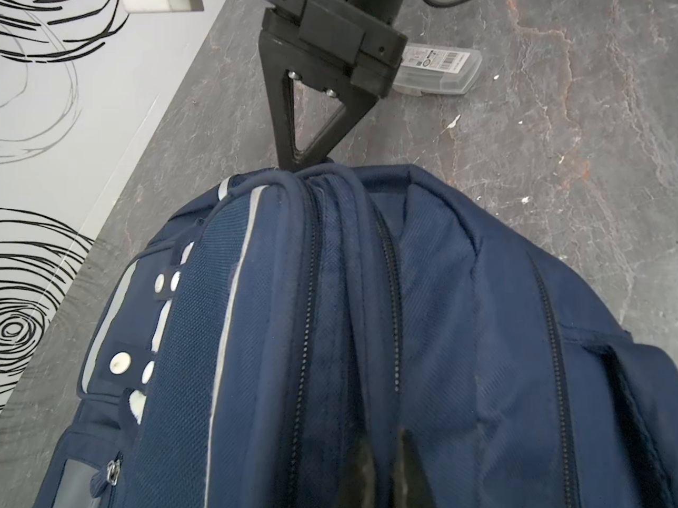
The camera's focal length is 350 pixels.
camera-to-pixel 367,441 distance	89 mm.
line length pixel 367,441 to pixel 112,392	295 mm.
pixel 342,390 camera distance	109 mm.
